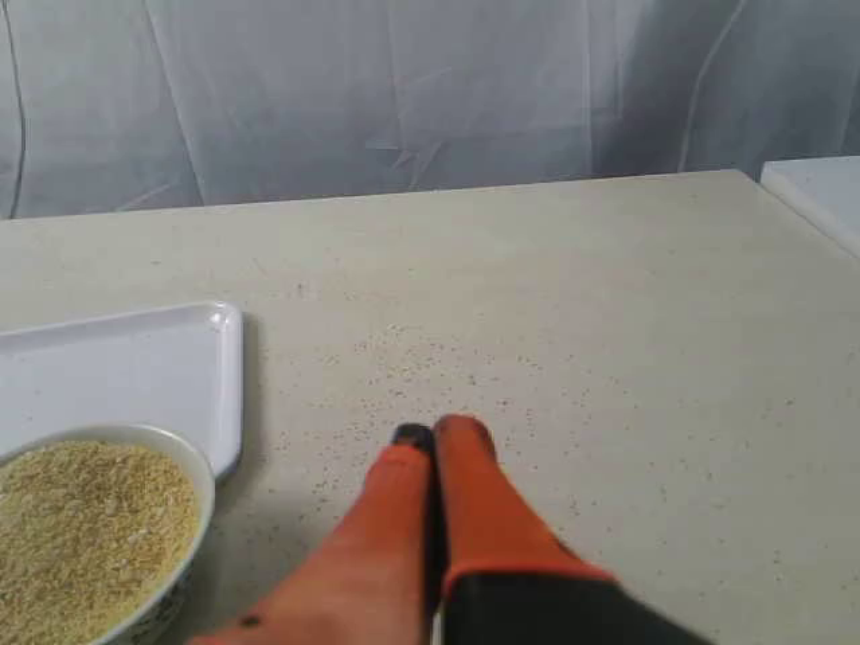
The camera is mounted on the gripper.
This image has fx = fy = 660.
Would a gripper entering from the right border of the photo reach the bowl at <182, 550> sooner than one entering from the left border?

no

If the gripper is at the image centre, which way, left or right, must it move in the image to reach the tray at <121, 370>?

left

